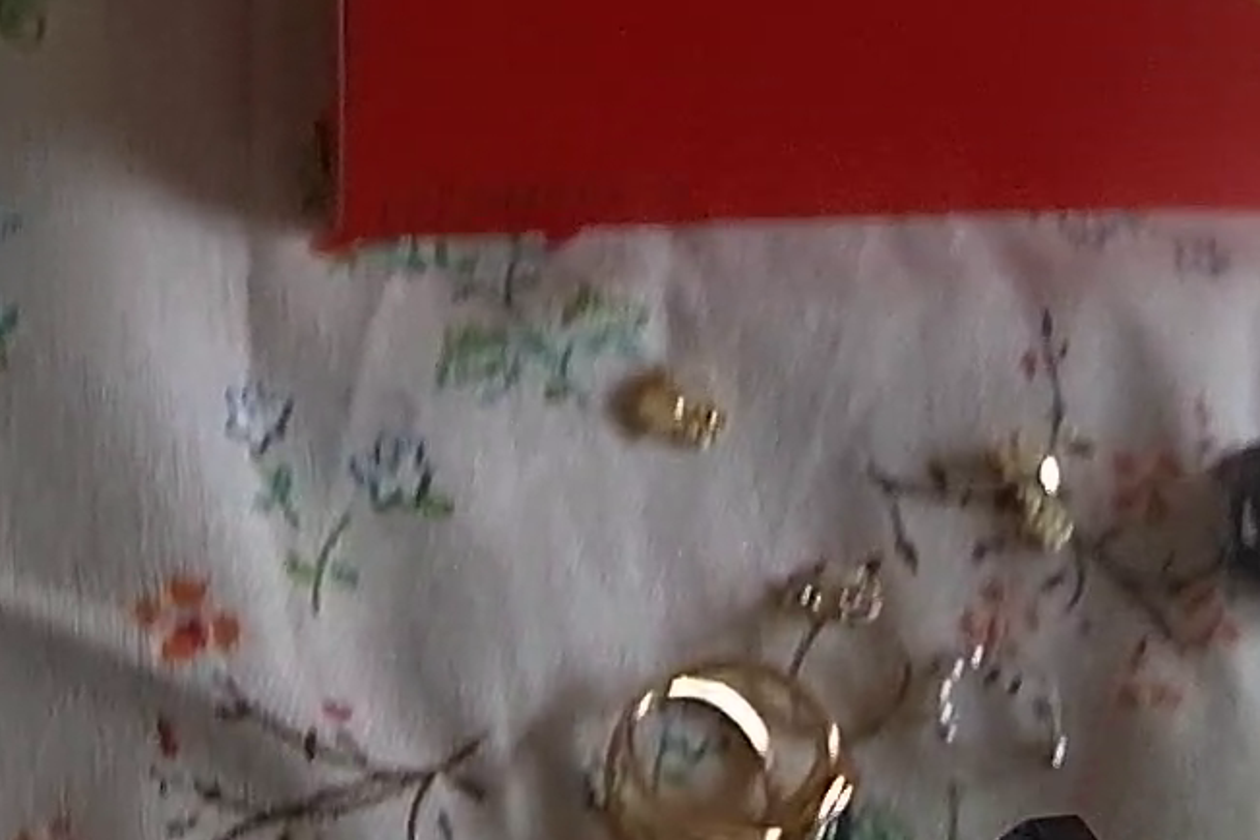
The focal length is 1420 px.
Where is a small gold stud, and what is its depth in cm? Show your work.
Position in the image: (672, 413)
Endpoints: (607, 394), (725, 420)
Size in the image = √((725 - 607)² + (420 - 394)²) = 121 px
Real size ≈ 1.5 cm
Depth = focal length · real size / size in the image = 1420 · 1.5 / 121 = 17.6 cm
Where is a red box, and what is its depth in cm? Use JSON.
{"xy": [848, 82], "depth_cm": 15.7}
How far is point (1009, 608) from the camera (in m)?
0.170
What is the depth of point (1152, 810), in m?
0.159
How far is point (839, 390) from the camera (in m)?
0.178
